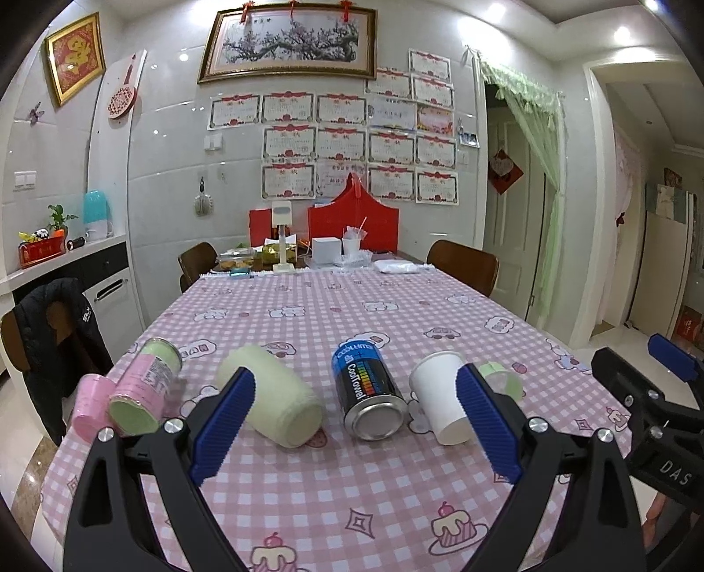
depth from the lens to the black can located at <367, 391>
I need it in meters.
0.242 m.

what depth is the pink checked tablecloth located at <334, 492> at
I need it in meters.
0.192 m.

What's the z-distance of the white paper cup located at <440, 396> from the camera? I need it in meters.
0.250 m.

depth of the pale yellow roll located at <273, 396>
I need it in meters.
0.226 m.

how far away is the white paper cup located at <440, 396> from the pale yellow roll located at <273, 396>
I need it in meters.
0.162 m.

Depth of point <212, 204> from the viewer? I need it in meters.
1.193 m.

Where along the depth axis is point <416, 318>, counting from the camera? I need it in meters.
0.550 m.

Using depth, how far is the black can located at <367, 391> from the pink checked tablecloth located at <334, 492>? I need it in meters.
0.102 m.

